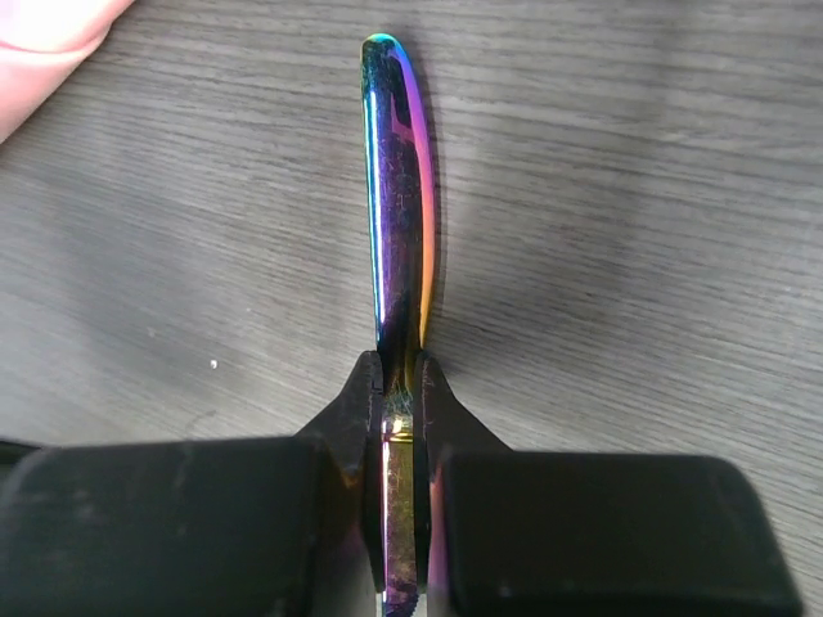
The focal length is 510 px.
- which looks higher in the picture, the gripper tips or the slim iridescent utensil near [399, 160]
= the slim iridescent utensil near [399, 160]
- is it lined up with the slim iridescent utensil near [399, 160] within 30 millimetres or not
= no
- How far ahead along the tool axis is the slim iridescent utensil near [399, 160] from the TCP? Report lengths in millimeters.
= 23
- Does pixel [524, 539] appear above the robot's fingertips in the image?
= no
